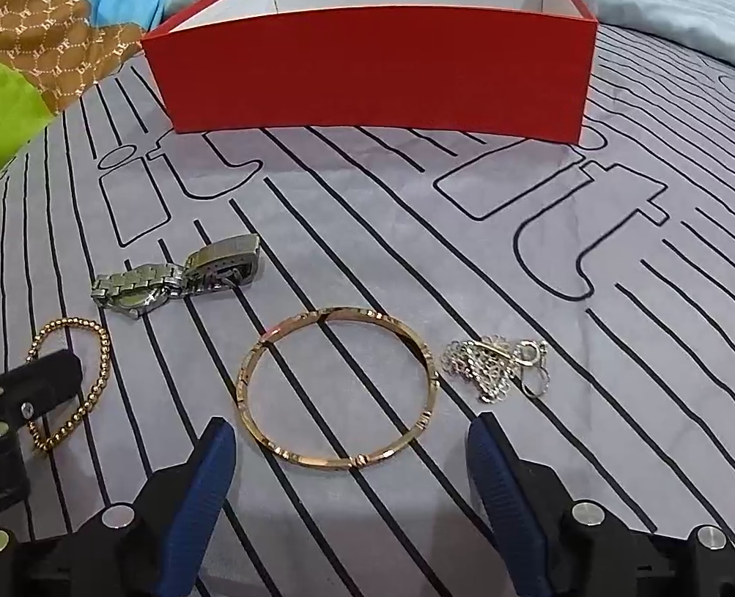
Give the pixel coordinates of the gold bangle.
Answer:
[340, 387]

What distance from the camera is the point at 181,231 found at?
191mm

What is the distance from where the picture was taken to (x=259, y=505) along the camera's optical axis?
0.382 ft

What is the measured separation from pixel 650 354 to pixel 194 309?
16.4cm

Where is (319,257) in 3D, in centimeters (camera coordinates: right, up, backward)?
(-1.8, 1.6, -17.1)

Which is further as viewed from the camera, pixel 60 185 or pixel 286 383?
pixel 60 185

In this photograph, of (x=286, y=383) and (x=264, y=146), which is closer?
(x=286, y=383)

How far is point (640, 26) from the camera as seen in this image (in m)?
0.300

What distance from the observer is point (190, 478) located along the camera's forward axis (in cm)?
8.7

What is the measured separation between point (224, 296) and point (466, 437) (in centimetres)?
10.1

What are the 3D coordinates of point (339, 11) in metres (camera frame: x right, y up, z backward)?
(-0.011, 0.126, -0.170)

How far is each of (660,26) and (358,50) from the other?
1.037 feet

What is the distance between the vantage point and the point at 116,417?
13.6 cm

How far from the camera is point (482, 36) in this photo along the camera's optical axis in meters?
0.167

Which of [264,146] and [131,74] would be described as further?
[131,74]

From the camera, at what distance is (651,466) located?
10.8cm

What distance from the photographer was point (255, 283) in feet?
0.550

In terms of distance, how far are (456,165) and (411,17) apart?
0.069m
